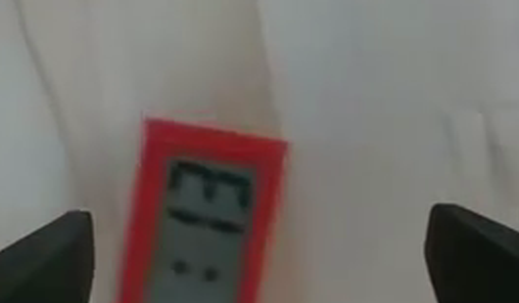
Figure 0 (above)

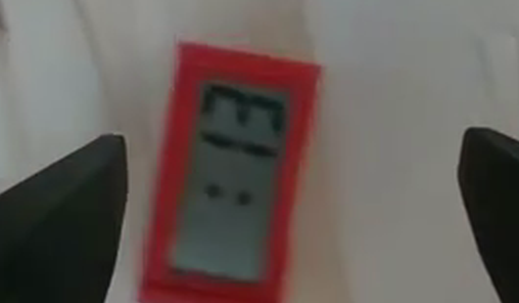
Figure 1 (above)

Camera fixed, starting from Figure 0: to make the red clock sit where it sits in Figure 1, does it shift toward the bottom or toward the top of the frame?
Toward the top
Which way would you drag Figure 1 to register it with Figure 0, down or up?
Down
